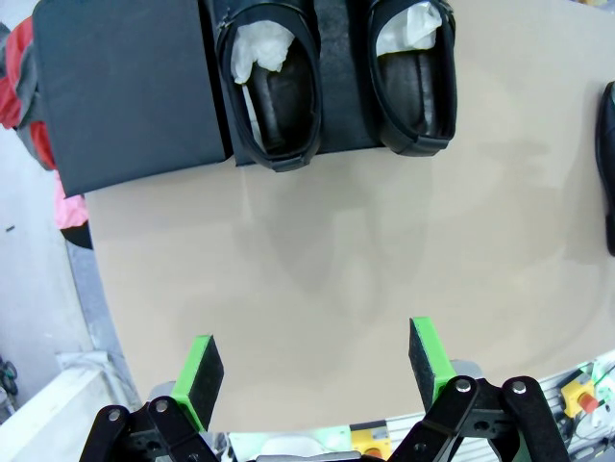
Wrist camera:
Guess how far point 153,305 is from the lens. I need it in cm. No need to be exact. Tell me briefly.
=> Maybe 43 centimeters.
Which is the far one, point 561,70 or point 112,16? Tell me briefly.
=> Point 561,70 sits farther back.
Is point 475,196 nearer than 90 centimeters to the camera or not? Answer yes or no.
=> yes
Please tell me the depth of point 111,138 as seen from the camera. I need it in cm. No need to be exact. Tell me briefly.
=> It's 33 centimeters away.
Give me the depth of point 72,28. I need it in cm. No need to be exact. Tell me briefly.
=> The depth is 28 centimeters.
